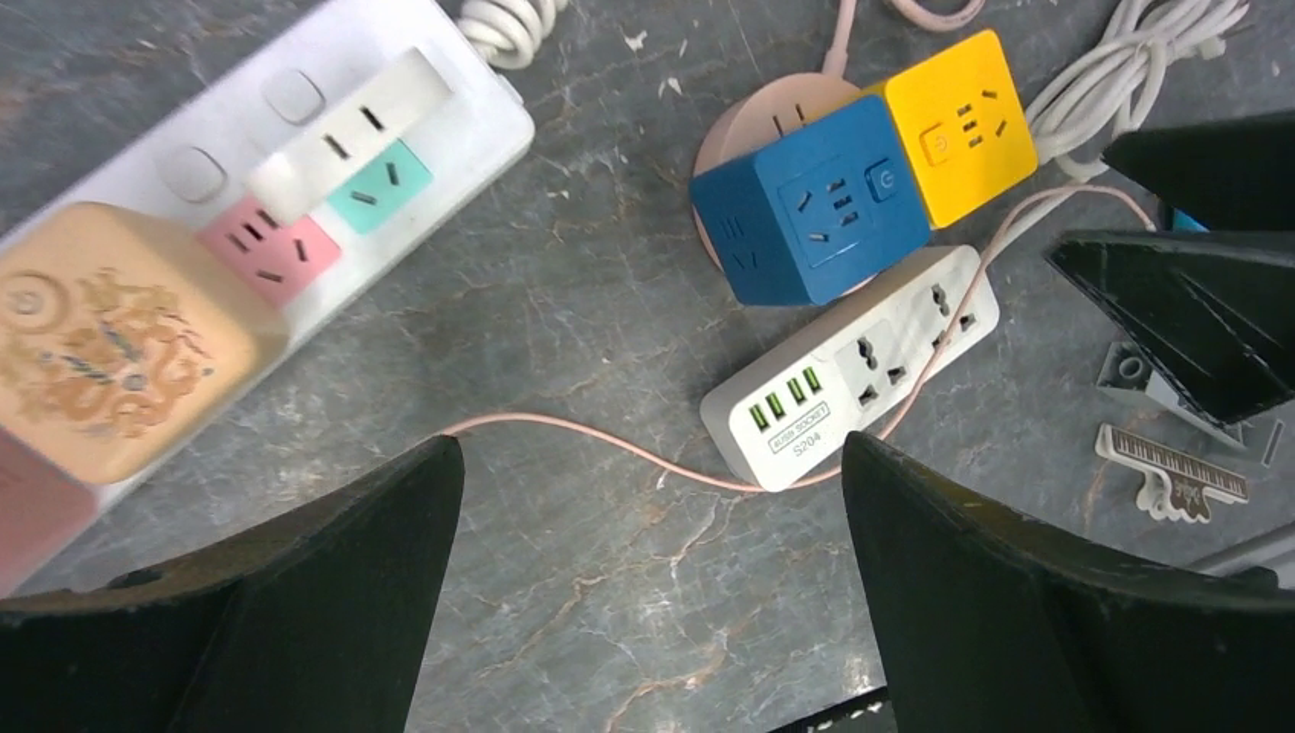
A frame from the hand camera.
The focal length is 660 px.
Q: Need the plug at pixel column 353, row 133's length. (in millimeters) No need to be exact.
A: 62 mm.
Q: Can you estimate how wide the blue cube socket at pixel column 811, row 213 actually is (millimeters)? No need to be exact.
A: 78 mm.
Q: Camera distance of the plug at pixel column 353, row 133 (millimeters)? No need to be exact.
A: 181 mm.
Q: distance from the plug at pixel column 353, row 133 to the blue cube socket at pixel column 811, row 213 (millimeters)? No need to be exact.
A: 146 mm.
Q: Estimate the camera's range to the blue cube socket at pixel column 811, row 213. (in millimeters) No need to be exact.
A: 229 mm.
